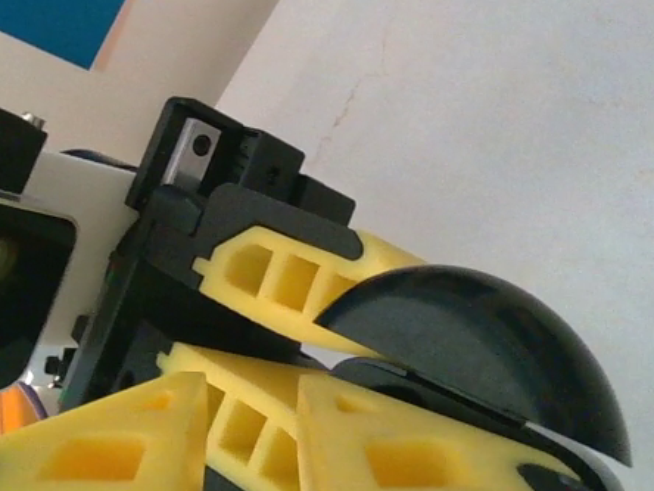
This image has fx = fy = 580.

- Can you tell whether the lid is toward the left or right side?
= right
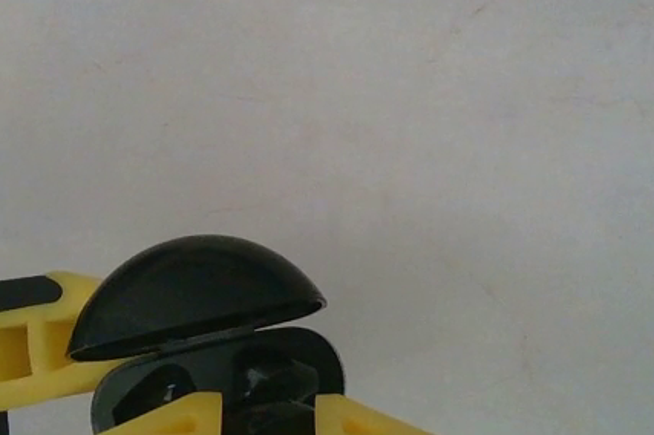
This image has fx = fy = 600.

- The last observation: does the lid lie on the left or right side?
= left
